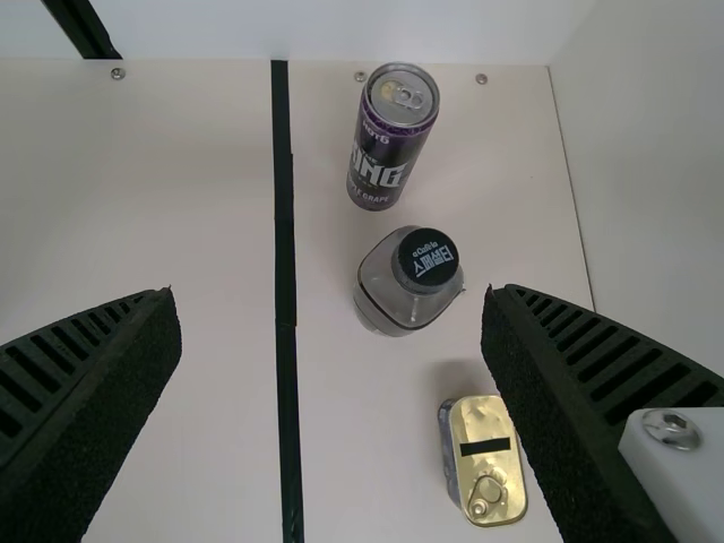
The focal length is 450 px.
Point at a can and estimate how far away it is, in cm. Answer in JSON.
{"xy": [401, 95], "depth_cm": 31.6}
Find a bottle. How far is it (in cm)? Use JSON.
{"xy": [411, 274], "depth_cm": 26.9}
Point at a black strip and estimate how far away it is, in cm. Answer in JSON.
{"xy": [79, 25], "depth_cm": 42.3}
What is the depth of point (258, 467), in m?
0.382
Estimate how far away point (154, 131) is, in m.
0.450
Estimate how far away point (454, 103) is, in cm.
49.6
